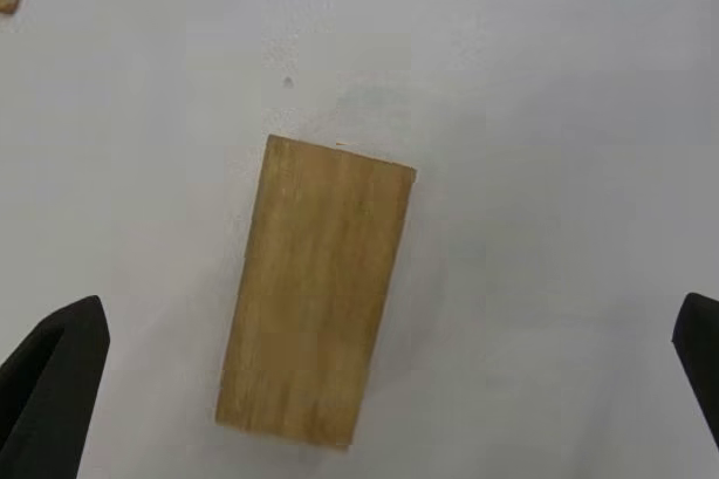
**Question:** What's the grasp width for the arched block at (315, 292)?
**Answer:** It's about 1.2in across.

**Question:** What's the z-distance of the arched block at (315, 292) from the camera?
**Answer:** 6.1in.

**Question:** How long is the arched block at (315, 292)?
**Answer:** Roughly 2.4in.

